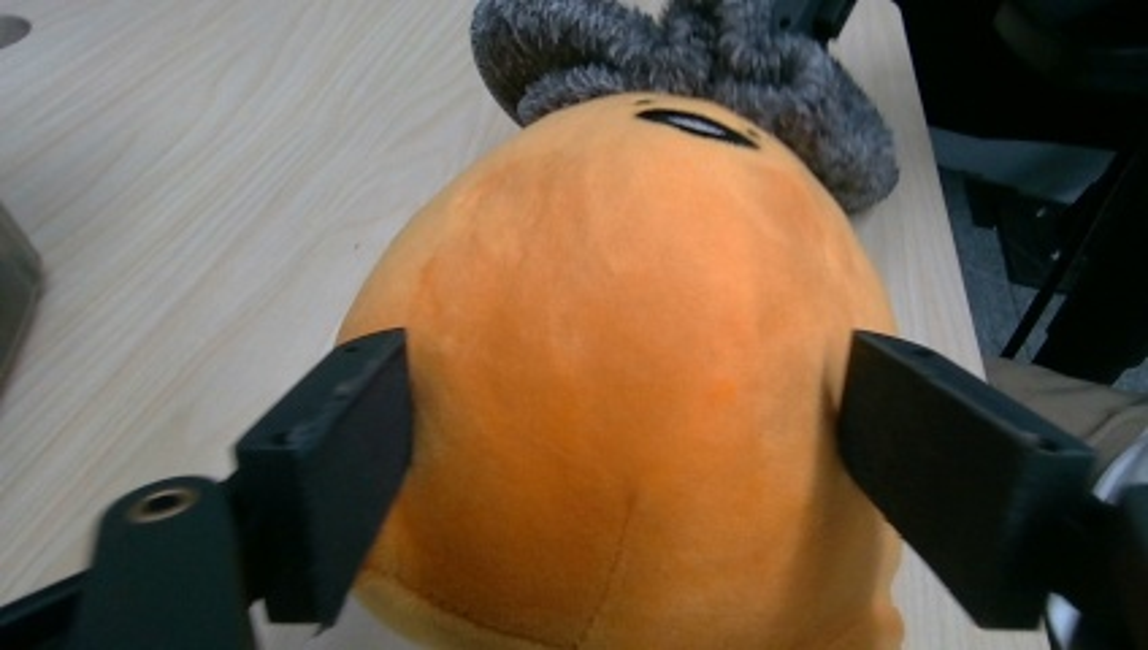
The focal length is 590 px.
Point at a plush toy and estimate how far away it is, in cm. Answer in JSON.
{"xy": [626, 285], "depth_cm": 8.5}
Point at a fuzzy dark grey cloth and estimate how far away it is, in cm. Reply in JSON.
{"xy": [567, 52], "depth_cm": 16.2}
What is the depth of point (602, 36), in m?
0.156
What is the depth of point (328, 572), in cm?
6.5
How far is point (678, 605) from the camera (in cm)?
8.2
